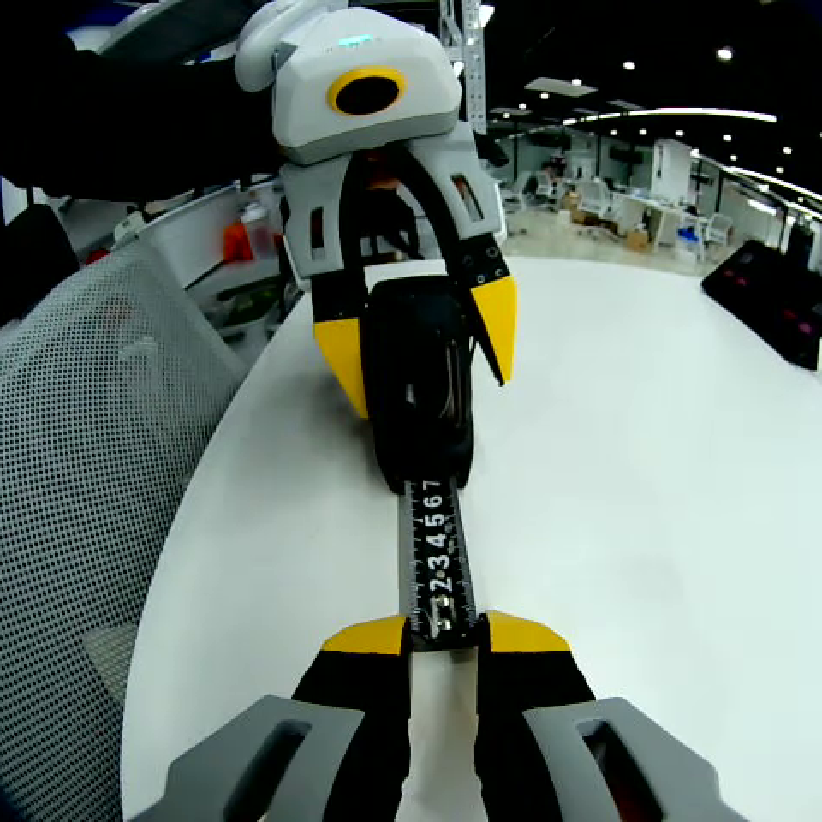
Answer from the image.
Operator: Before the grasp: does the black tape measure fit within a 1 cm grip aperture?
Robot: no
